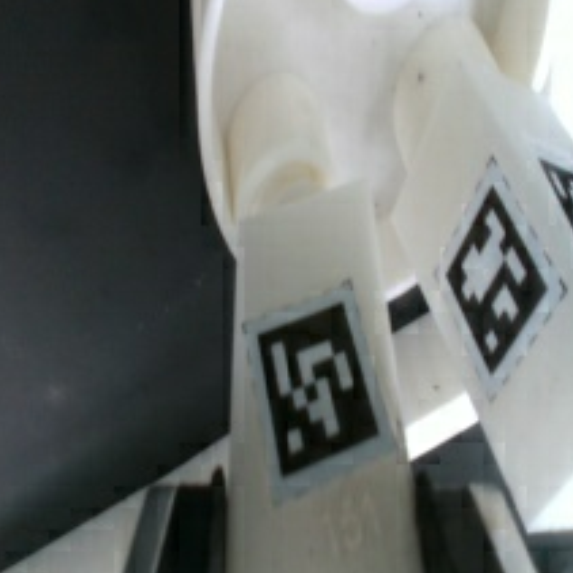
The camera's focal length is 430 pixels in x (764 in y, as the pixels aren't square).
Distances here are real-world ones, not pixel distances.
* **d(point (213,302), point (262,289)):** 0.101 metres
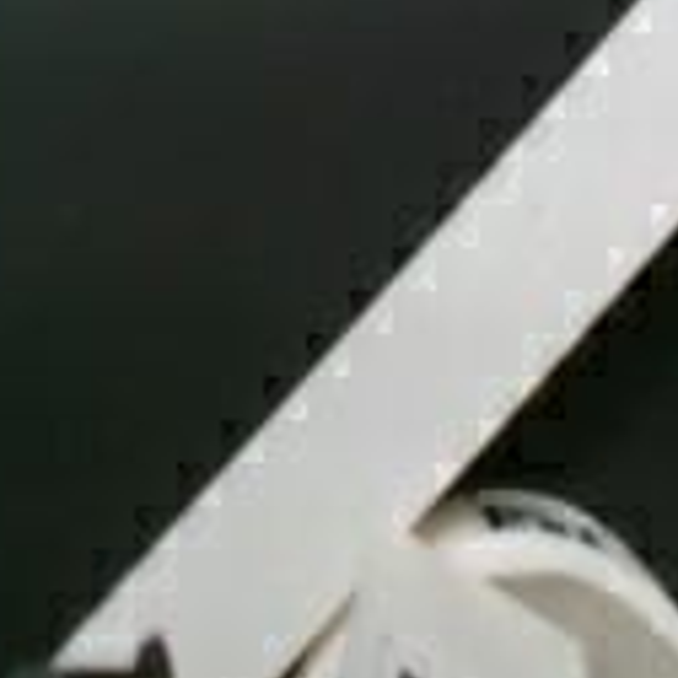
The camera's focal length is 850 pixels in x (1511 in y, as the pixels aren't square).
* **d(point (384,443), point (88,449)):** 0.064 metres
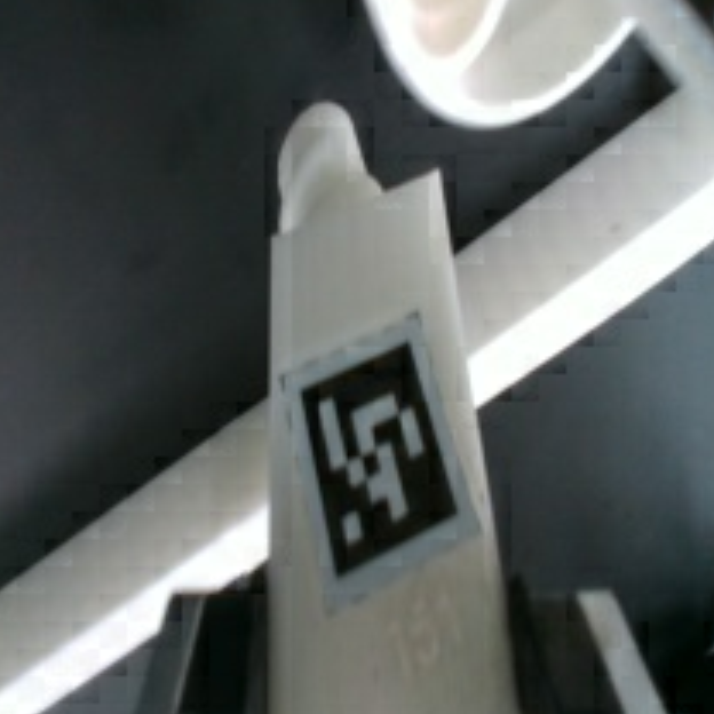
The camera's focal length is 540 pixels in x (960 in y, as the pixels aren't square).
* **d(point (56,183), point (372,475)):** 0.140 metres
